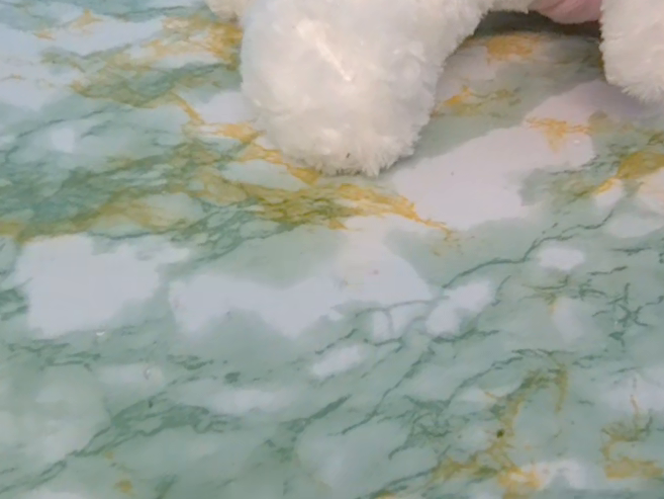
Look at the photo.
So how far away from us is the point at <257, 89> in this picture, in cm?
25.3 centimeters
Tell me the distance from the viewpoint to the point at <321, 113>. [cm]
24.7 centimeters
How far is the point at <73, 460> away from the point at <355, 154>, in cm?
13.6 centimeters
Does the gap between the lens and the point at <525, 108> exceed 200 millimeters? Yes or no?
Yes
